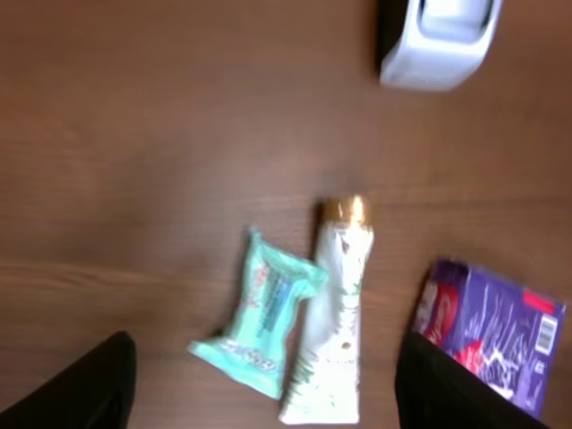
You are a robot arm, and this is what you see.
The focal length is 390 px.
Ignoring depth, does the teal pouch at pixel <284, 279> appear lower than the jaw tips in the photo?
no

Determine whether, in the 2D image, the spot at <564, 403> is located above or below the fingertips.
below

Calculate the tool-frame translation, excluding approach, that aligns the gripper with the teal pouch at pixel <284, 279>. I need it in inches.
0.8 inches right; 5.2 inches down

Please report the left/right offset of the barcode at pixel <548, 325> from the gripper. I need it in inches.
10.8 inches right

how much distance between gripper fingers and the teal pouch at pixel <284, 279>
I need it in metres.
0.255 metres

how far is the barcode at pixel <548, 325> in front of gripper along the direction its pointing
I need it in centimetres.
21.2 centimetres

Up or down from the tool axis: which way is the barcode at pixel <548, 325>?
down

